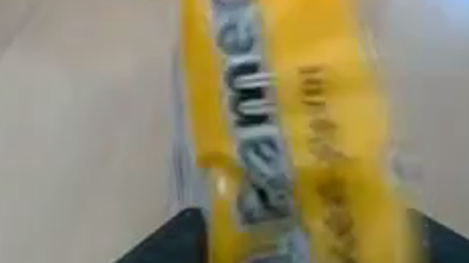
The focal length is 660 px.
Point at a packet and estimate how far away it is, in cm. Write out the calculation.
Position in the image: (294, 203)
Edges: (202, 184), (389, 166)
Size in pixels = √((389 − 202)² + (184 − 166)²) = 188 px
Real size ≈ 2.9 cm
Depth = focal length × real size / size in pixels = 660 × 2.9 / 188 = 10.2 cm
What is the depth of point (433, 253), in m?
0.09
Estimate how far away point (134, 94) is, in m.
0.24
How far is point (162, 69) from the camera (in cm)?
24.7
